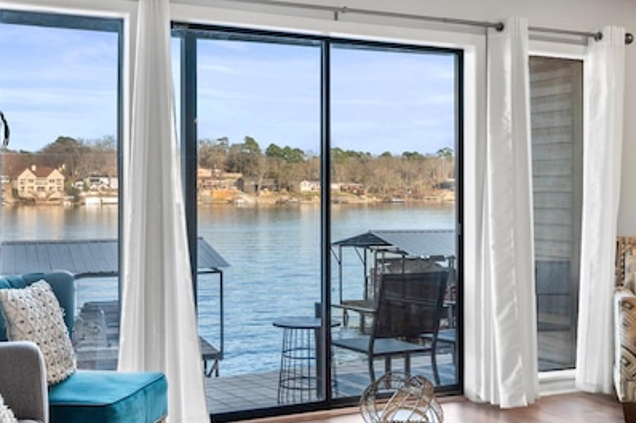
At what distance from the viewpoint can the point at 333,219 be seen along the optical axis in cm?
480

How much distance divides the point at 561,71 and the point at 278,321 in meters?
2.43

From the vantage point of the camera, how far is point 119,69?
13.9ft

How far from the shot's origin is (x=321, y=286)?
4770 mm

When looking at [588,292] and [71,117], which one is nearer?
[71,117]

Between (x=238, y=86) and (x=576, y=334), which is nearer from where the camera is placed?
(x=238, y=86)

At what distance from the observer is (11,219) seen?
160 inches

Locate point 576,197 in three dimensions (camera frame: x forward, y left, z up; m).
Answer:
(5.52, -1.64, 0.09)

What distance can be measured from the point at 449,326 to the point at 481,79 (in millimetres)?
1469

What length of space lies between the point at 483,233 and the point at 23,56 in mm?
2684

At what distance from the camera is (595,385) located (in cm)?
534

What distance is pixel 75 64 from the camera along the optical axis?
4169mm

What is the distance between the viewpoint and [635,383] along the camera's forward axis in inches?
179

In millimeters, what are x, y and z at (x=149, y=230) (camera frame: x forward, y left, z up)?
(4056, 792, -90)

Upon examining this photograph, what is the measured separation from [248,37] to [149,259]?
1.31 m

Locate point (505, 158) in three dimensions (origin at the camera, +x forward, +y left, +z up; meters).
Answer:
(4.98, -1.08, 0.30)

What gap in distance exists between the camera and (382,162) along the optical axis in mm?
4942

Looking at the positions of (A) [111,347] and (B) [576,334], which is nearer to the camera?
(A) [111,347]

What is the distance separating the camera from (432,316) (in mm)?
5089

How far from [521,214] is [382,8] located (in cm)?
142

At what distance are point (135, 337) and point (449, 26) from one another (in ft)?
8.16
